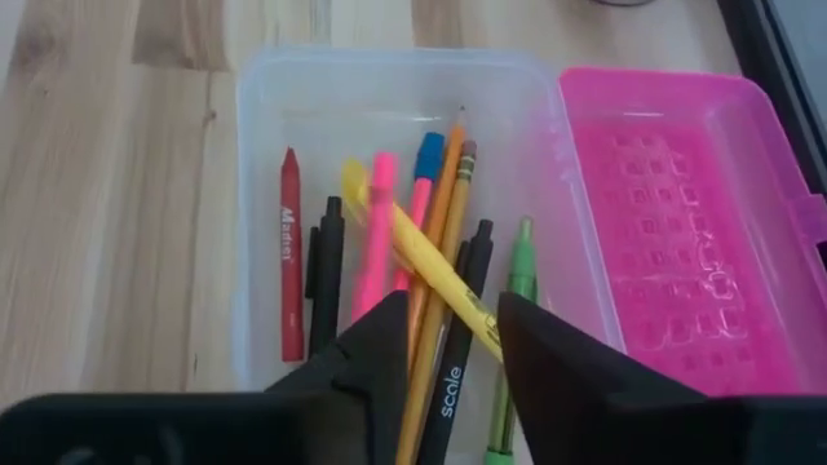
**Which way, left or right, should a helper shove the red crayon, as seen by the camera, so the gap between it and the gripper grows?
Options: left | right**
left

**Swiping on a touchscreen showing this image from the red crayon straight over to the green pen at pixel column 523, row 262, would the swipe go left or right?
Options: left | right**
right

**Counting pixel columns from the left edge, does the pink-lidded box at pixel column 711, row 217 come before the middle column?
Options: yes | no**
no

**Suppose a robot drags the pink-lidded box at pixel column 711, row 217 a little to the left. Relative to the image, is that away from the centre or toward the centre?
Options: toward the centre | away from the centre**
toward the centre

**If this photo were flipped upside down, would the thin pink pen at pixel column 429, row 156 appear below the green pen at pixel column 523, row 262?
Options: yes | no**
yes

